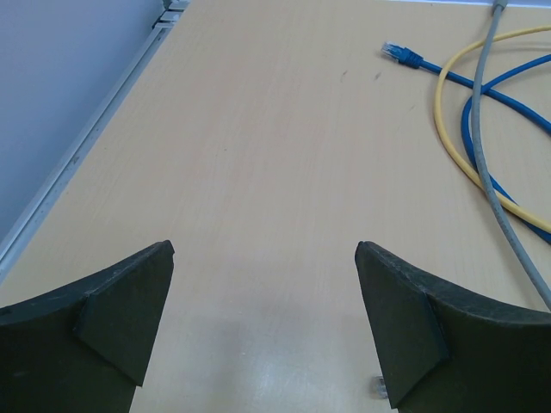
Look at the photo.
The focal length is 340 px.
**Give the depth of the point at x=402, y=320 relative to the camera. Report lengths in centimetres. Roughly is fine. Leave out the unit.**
10

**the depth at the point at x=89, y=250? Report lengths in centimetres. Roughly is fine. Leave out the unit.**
25

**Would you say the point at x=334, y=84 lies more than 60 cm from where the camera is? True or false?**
False.

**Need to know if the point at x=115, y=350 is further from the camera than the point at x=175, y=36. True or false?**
False.

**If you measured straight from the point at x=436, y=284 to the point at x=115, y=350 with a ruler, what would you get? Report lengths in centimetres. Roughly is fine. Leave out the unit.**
9

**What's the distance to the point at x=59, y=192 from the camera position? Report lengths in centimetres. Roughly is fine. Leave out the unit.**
30

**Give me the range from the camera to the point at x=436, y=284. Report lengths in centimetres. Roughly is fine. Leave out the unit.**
9

